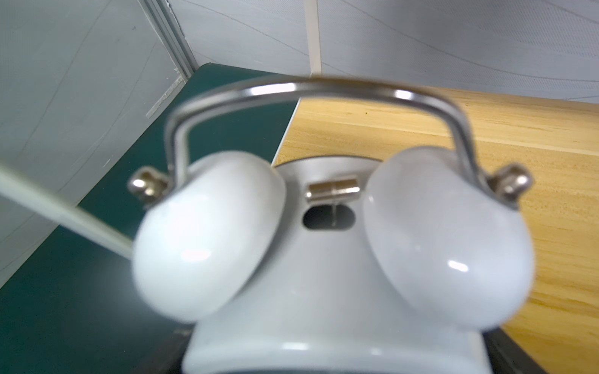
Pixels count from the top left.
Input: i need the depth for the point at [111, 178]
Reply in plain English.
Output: 0.441 m from the camera.
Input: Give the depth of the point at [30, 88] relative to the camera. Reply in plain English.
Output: 0.380 m or so.
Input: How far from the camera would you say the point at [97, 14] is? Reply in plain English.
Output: I'd say 0.423 m.
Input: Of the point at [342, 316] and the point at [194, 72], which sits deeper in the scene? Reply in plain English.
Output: That would be the point at [194, 72].
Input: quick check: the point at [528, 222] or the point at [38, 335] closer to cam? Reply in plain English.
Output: It looks like the point at [528, 222] is nearer.
